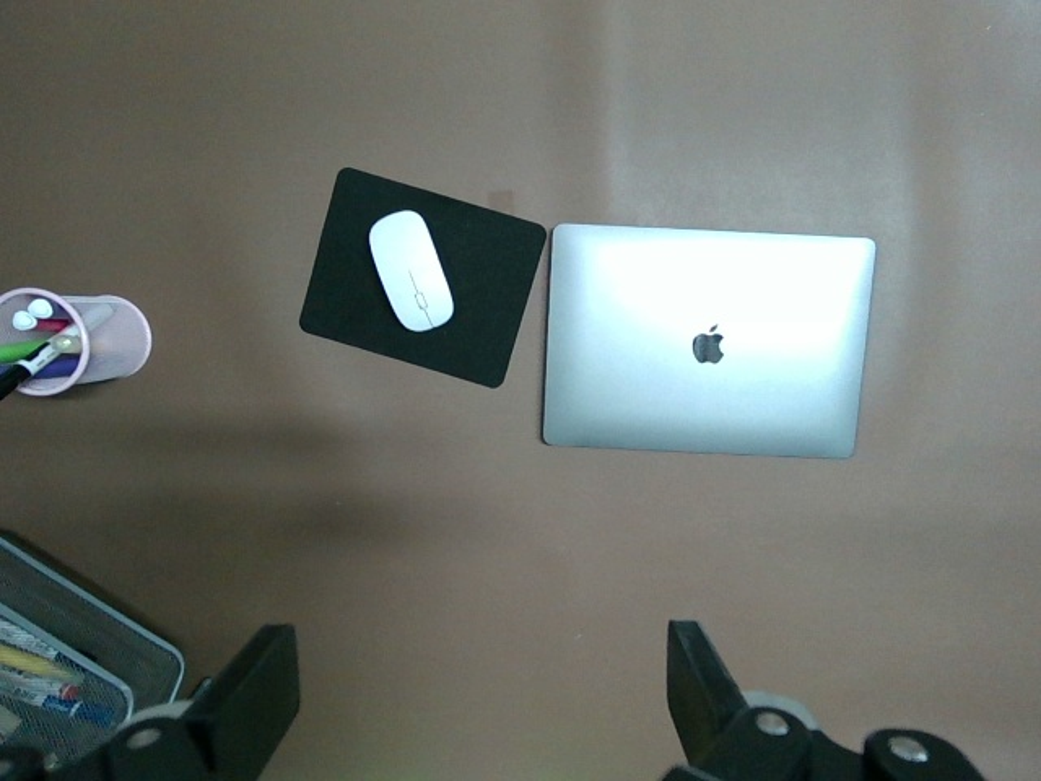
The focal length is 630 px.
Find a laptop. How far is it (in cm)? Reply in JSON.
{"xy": [695, 340], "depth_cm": 60.0}
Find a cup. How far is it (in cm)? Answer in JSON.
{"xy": [117, 349], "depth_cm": 58.6}
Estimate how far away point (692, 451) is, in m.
0.615
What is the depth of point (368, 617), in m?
0.652
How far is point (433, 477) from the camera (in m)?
0.632
